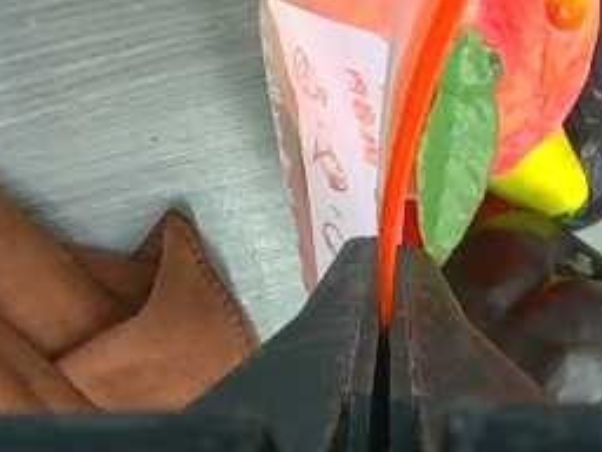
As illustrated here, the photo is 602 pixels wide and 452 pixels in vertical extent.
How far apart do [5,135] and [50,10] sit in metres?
0.047

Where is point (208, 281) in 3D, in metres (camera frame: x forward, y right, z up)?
(0.334, -0.032, -0.019)

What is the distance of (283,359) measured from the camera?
98 mm

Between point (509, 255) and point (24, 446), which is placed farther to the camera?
point (509, 255)

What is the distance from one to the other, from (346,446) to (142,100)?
27.2cm

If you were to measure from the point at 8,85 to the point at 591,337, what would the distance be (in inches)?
8.55

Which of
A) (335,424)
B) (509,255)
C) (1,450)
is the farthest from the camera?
(509,255)

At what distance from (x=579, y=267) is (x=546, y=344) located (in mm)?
26

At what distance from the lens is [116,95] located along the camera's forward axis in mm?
332

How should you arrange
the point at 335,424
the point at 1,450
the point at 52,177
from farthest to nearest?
the point at 52,177, the point at 335,424, the point at 1,450

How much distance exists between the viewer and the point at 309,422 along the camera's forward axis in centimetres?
7.9

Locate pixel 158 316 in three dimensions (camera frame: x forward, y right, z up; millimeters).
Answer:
(320, -47, -30)

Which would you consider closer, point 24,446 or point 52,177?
point 24,446

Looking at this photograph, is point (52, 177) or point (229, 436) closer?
point (229, 436)

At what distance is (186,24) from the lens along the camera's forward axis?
32.8cm

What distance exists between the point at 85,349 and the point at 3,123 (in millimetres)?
83

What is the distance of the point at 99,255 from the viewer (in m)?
0.345

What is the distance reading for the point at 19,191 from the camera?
0.338 meters

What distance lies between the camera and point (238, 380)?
0.093 meters

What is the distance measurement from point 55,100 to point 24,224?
44mm

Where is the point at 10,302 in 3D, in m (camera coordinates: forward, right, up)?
(0.330, -0.099, -0.026)

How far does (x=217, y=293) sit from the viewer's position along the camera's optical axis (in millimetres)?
335

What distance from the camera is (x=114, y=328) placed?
323 mm
